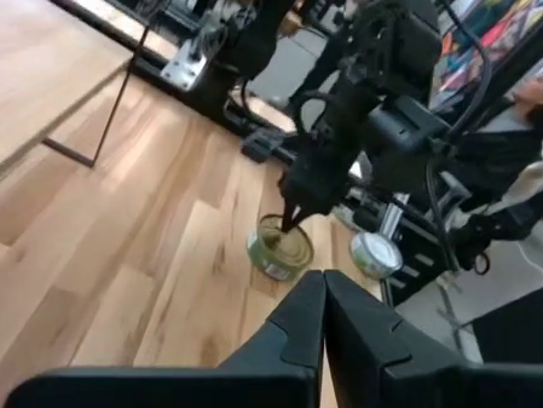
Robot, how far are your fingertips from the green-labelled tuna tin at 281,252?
around 14.9 inches
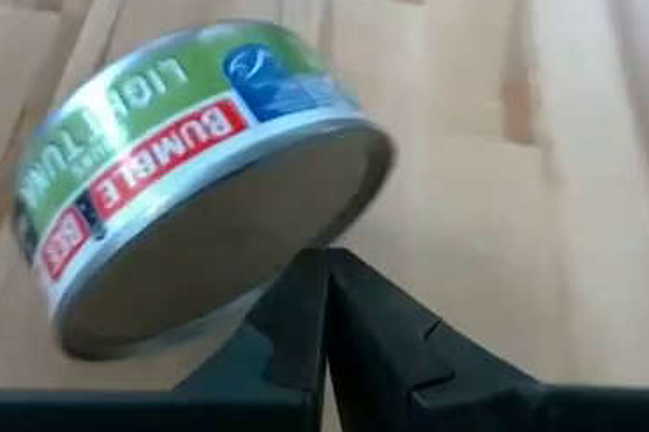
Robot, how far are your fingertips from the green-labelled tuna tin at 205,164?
around 1.3 inches
